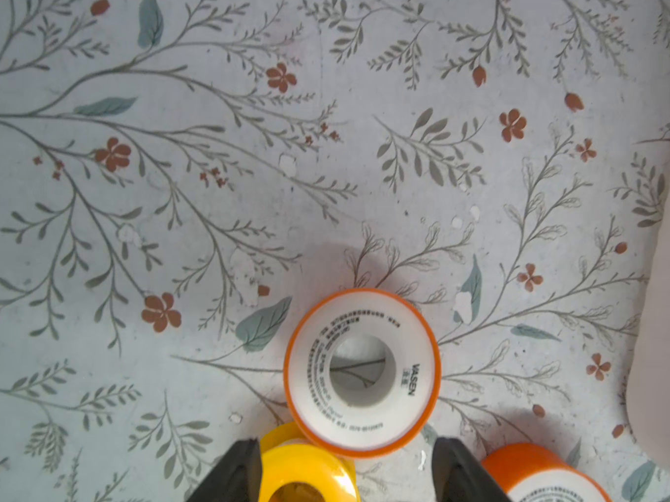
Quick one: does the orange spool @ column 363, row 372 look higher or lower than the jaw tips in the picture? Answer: Higher
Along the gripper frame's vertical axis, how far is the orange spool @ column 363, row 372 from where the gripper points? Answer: Down: 0.033 meters
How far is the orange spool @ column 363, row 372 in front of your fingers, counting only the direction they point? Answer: Approx. 0.067 meters
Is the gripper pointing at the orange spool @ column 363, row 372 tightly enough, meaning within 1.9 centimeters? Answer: No
